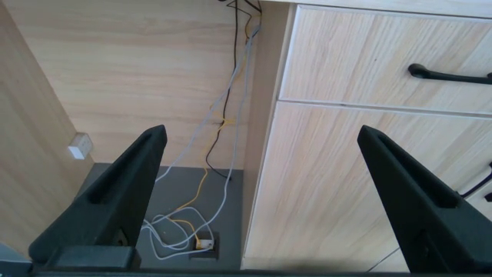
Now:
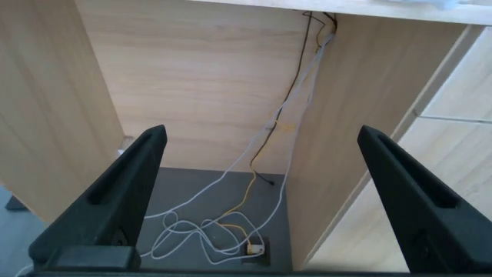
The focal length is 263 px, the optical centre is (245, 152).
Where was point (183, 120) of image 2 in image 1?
[131, 115]
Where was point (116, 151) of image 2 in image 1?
[66, 149]
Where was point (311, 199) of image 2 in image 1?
[247, 192]
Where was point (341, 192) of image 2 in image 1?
[254, 183]
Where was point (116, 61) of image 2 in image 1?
[52, 55]
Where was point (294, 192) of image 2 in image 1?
[244, 187]
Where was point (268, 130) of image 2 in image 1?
[216, 125]
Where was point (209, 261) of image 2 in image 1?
[156, 257]
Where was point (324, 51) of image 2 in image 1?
[253, 42]
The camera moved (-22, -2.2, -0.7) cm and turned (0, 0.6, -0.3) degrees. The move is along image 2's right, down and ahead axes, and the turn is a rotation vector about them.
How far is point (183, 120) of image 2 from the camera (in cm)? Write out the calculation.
Same point in image 1: (131, 115)
Lens distortion: small
Corrected for the turn = (131, 115) rotated by (0, -0.6, 0.3) degrees = (128, 114)
Parallax in x = 128 - 183 = -55 px
Pixels from centre = 128 - 245 = -117 px
Depth = (focal length * move right - pixels from centre * move ahead) / parallax = (263 * (-22) - (-117) * (-0.7)) / (-55) = (-5786 - 81.9) / (-55) = -5867.9 / (-55) = 106.7 cm
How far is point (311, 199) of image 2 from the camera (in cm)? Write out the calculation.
Same point in image 1: (247, 192)
Lens distortion: small
Corrected for the turn = (247, 192) rotated by (0, -0.6, 0.3) degrees = (244, 192)
Parallax in x = 244 - 311 = -67 px
Pixels from centre = 244 - 245 = -1 px
Depth = (focal length * move right - pixels from centre * move ahead) / parallax = (263 * (-22) - (-1) * (-0.7)) / (-67) = (-5786 - 0.7) / (-67) = -5786.7 / (-67) = 86.4 cm
